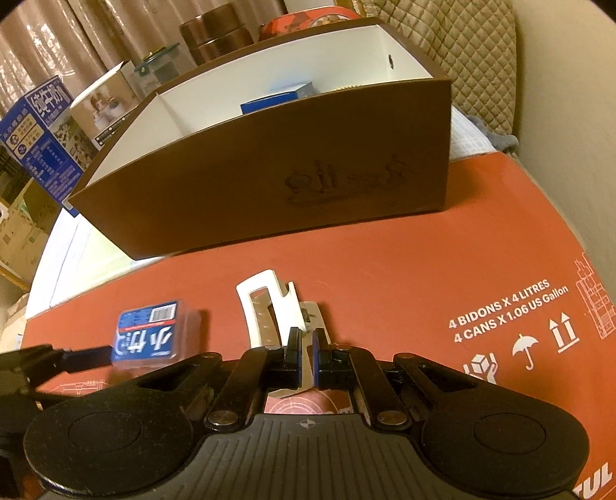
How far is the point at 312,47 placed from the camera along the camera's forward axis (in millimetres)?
297

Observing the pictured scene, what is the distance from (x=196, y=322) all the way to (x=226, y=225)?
0.294ft

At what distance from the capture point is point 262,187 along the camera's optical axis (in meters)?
0.21

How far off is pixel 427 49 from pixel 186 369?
672 millimetres

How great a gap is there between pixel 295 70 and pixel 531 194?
327 mm

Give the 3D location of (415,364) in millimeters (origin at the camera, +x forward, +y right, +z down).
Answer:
(83, 34, 31)

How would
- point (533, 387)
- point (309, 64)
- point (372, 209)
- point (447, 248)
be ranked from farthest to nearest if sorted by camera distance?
point (309, 64) > point (372, 209) > point (447, 248) > point (533, 387)

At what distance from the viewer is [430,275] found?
199 mm

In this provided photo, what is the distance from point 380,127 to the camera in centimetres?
16.0

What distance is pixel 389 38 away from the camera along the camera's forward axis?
0.764 ft

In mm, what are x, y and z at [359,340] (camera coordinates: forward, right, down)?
(190, 35, 50)

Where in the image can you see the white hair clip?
[270,308]

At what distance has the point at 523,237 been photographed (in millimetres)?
188

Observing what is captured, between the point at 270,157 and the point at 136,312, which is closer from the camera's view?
the point at 270,157

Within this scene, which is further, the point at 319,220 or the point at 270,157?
the point at 319,220

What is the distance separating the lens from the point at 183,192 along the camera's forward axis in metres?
0.21

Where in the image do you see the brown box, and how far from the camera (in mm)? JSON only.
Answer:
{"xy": [270, 185], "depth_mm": 205}

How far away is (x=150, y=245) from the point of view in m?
0.27

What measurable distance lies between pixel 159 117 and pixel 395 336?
1.408 ft
